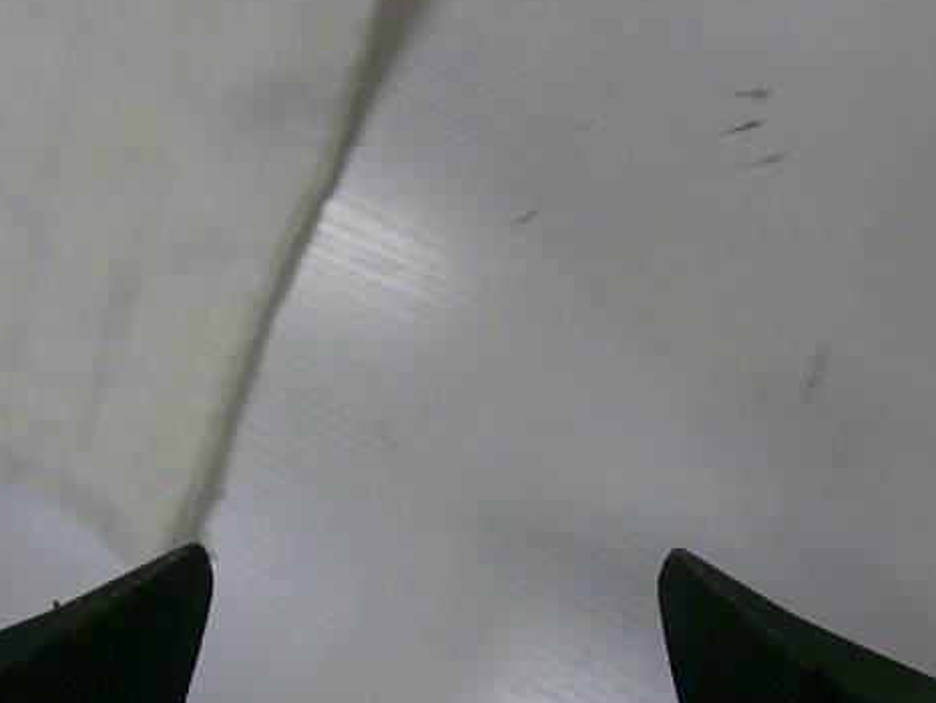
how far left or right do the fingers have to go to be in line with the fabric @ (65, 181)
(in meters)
0.149 meters to the left

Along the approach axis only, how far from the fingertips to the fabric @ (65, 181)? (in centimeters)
19.4 centimeters

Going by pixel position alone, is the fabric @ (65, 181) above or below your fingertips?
above

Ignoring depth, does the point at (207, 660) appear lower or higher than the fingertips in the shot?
lower

